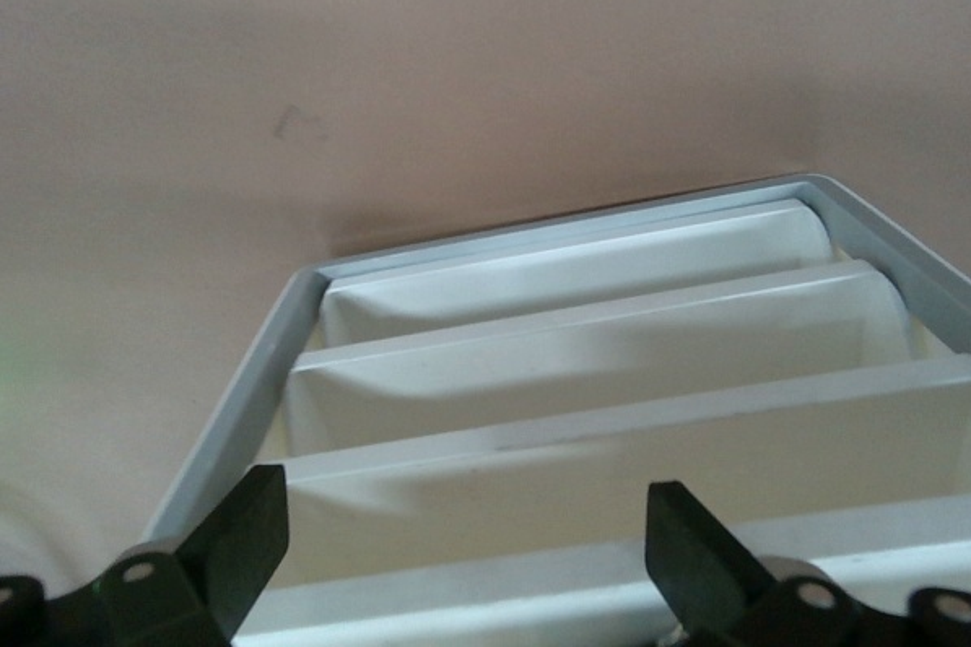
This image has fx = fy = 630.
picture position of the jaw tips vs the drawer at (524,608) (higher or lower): higher
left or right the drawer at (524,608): right
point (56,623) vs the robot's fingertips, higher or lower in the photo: lower
